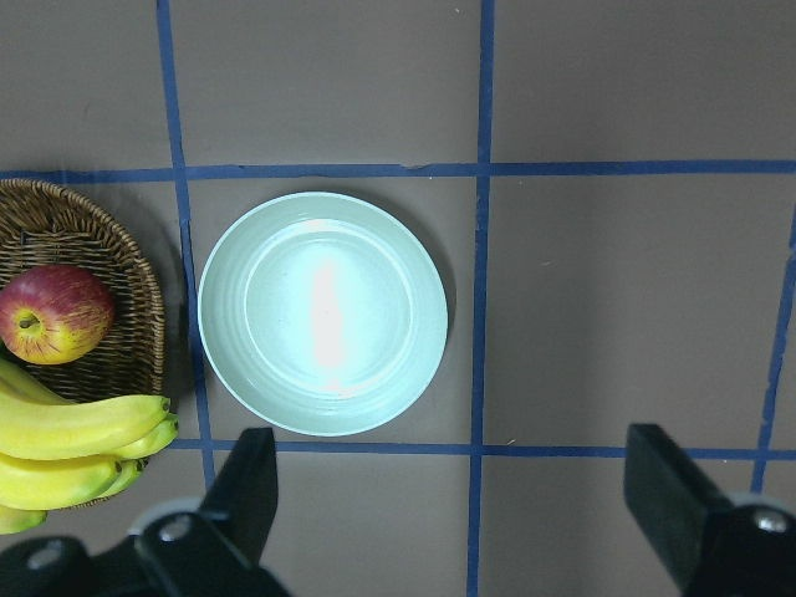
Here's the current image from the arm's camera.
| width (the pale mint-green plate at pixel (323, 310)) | 19.5cm |
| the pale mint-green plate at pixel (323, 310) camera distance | 47.1cm |
